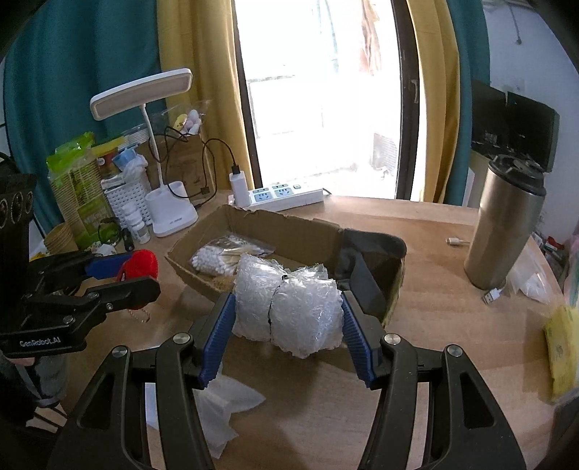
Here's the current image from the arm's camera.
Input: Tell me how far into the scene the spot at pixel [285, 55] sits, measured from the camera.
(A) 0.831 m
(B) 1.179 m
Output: B
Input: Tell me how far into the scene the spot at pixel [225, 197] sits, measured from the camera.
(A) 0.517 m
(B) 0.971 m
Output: A
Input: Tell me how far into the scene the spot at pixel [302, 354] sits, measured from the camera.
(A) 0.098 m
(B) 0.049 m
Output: A
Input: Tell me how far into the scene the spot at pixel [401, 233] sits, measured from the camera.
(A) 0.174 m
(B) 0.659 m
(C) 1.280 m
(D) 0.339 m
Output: D
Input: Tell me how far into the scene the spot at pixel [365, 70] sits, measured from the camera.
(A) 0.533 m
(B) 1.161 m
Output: B
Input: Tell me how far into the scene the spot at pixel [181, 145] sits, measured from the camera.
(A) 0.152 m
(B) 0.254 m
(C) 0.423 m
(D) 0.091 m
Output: C
